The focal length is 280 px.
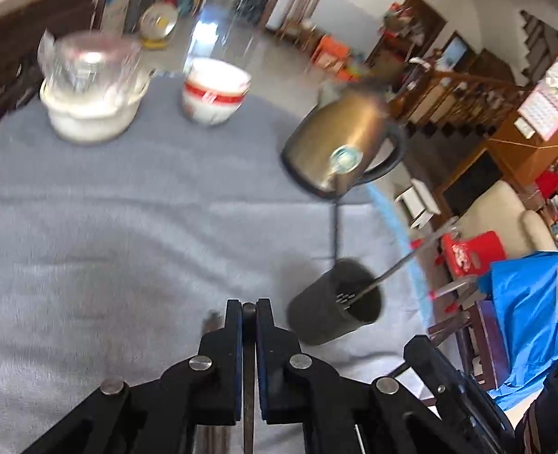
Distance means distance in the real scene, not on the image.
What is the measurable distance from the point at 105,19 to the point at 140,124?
5.860ft

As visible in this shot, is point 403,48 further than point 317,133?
Yes

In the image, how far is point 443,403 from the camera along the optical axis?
0.12 m

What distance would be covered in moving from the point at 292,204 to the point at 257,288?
0.18m

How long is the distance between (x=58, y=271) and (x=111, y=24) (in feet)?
7.29

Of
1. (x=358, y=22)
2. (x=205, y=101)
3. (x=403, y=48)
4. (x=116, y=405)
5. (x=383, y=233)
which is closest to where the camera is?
(x=116, y=405)

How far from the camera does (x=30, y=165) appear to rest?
0.940 ft

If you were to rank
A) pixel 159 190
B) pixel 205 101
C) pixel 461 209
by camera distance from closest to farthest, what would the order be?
1. pixel 159 190
2. pixel 205 101
3. pixel 461 209

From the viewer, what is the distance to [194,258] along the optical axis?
34.0cm

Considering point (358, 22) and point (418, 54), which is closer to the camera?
point (358, 22)

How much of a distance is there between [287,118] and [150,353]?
2.019 ft

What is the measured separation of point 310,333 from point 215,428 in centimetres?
15.7

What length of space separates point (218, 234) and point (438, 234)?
1.56 metres

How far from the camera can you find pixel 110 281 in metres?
0.27

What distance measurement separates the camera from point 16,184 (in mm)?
260

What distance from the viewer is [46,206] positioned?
0.27m

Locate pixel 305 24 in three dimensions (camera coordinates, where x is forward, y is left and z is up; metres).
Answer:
(3.429, -0.499, 3.032)

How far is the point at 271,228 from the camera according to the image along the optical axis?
16.95 inches

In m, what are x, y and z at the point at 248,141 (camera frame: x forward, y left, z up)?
(0.539, 0.059, 0.170)

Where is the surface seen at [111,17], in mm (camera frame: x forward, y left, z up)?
(1371, 1165, 1582)

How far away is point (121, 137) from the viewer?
39.8 cm

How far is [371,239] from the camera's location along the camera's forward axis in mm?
536
